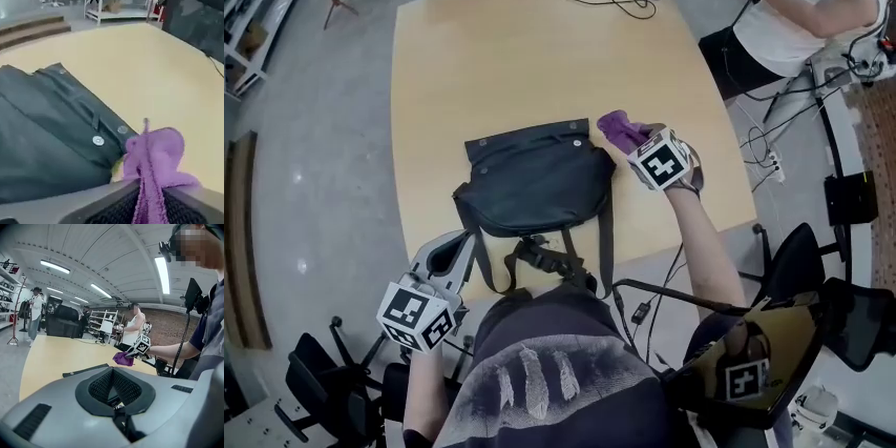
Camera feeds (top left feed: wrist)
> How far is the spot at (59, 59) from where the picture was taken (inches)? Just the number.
17.3
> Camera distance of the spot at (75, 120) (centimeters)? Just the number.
25.7
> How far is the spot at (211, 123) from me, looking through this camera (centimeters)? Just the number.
30.8
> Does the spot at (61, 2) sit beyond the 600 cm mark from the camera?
no
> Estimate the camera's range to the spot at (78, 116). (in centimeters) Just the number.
26.5
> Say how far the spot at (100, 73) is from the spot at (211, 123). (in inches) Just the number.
12.9
